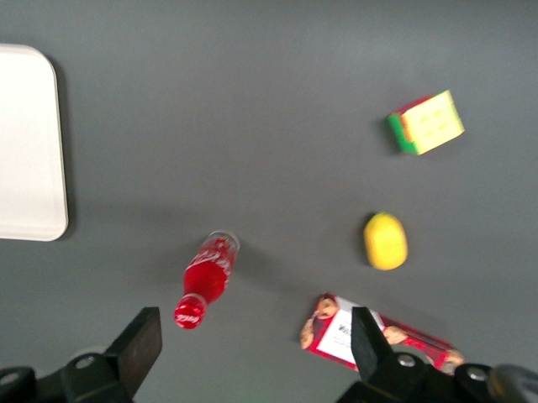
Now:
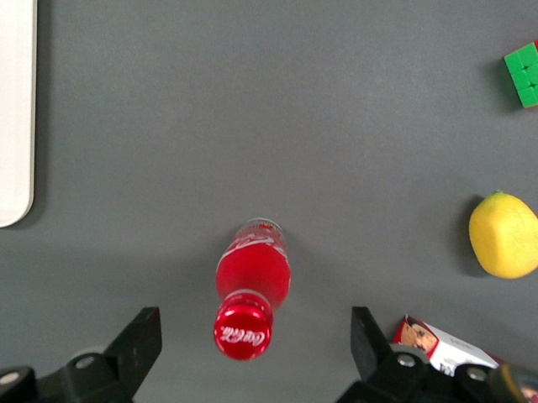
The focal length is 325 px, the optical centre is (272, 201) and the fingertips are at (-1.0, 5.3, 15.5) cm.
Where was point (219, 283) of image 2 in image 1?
[184, 284]
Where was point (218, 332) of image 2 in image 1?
[176, 316]
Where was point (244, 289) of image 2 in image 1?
[191, 293]
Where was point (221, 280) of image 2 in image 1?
[184, 283]
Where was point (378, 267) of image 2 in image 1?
[303, 261]
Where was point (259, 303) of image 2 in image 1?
[197, 302]
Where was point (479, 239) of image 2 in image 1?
[367, 245]
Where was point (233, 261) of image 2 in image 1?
[190, 273]
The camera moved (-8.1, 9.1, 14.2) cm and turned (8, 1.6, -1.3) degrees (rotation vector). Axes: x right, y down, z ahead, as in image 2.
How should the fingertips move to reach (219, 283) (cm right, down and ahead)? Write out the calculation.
In image 1: (184, 284)
Lens distortion: small
Without the rotation = (184, 284) rotated by (-8, -1.6, 1.3) degrees = (167, 333)
Shift in x = 167 - 219 = -52 px
Pixels from centre = 167 - 272 = -105 px
Depth = (focal length * move right - pixels from centre * move ahead) / shift = (325 * (-8.1) - (-105) * 14.2) / (-52) = (-2632.5 - (-1491)) / (-52) = -1141.5 / (-52) = 22.0 cm
Right of the camera = (x - centre x) * depth / focal length = (219 - 272) * 22.0 / 325 = -3.6 cm
Down from the camera = (y - centre y) * depth / focal length = (283 - 201) * 22.0 / 325 = 5.6 cm
Offset = (right, down, depth) - fingertips = (-3.6, 5.6, 22.0) - (-1.0, 5.3, 15.5) = (-2.6, 0.3, 6.5) cm
Would the fingertips close on that exact spot? no
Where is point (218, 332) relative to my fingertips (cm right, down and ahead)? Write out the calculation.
In image 1: (176, 316)
Lens distortion: small
Without the rotation = (176, 316) rotated by (-8, -1.6, 1.3) degrees = (156, 369)
Shift in x = 156 - 218 = -62 px
Pixels from centre = 156 - 272 = -116 px
Depth = (focal length * move right - pixels from centre * move ahead) / shift = (325 * (-8.1) - (-116) * 14.2) / (-62) = (-2632.5 - (-1647.2)) / (-62) = -985.3 / (-62) = 15.9 cm
Right of the camera = (x - centre x) * depth / focal length = (218 - 272) * 15.9 / 325 = -2.6 cm
Down from the camera = (y - centre y) * depth / focal length = (332 - 201) * 15.9 / 325 = 6.4 cm
Offset = (right, down, depth) - fingertips = (-2.6, 6.4, 15.9) - (-1.0, 5.3, 15.5) = (-1.6, 1.1, 0.4) cm
Would the fingertips close on that exact spot? maybe
